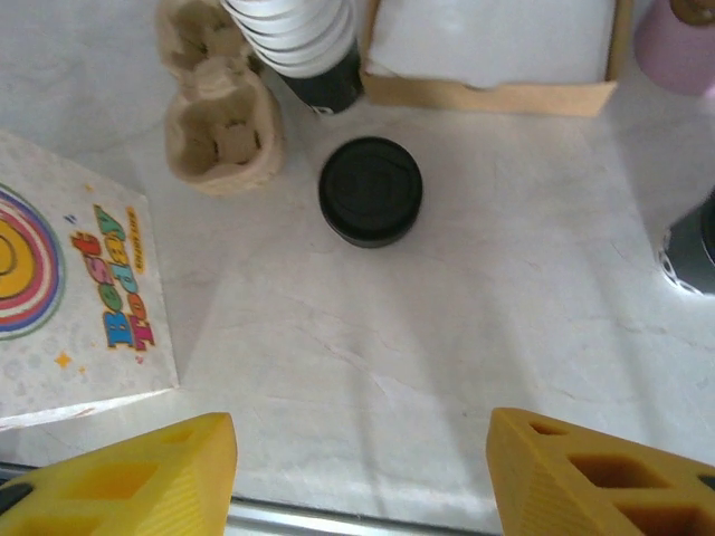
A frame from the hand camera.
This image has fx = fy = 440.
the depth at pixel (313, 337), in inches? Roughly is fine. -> 16
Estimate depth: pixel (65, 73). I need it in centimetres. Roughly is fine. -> 53
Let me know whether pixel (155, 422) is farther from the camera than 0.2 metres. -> yes
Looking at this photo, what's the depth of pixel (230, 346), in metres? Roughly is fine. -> 0.44
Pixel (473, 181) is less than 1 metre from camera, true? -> yes
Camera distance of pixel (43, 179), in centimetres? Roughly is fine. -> 34
